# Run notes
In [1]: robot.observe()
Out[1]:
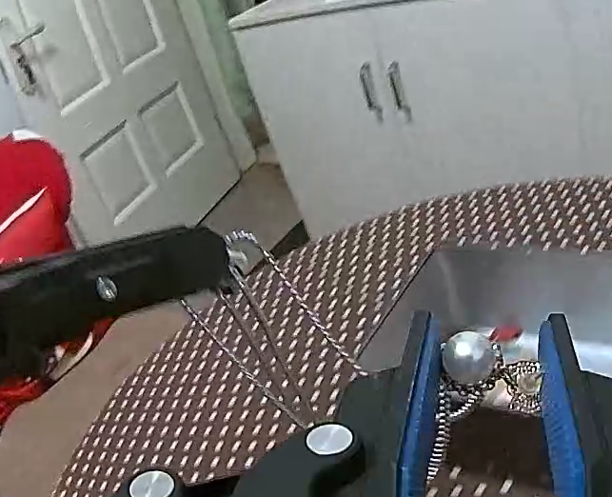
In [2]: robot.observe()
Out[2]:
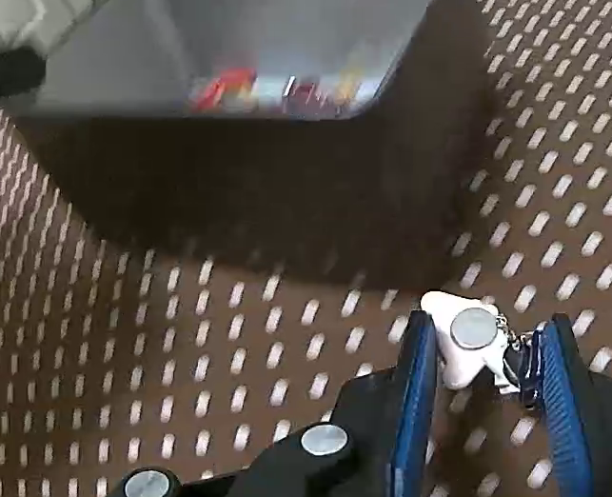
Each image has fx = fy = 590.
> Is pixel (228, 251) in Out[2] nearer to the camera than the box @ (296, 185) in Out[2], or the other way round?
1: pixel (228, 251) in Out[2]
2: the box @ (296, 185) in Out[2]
2
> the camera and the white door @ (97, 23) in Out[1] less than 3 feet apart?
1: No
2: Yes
1
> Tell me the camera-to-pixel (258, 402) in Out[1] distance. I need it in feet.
1 foot
